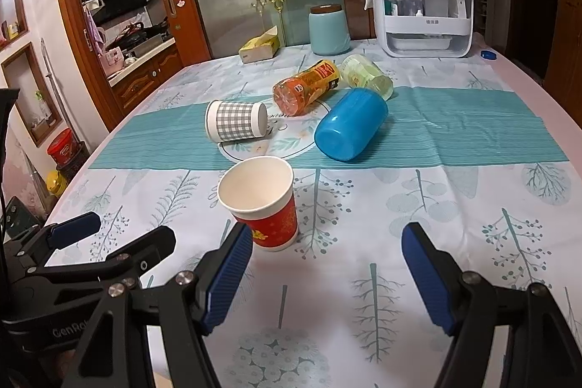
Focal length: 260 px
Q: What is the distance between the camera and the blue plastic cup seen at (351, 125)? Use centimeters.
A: Looks like 31.2 cm.
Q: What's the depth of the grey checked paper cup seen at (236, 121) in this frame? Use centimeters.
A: 36.3 cm or so.
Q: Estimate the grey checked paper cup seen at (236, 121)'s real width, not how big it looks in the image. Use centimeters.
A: I'd estimate 6.0 cm.
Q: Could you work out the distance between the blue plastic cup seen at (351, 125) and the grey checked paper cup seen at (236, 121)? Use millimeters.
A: Approximately 173 mm.
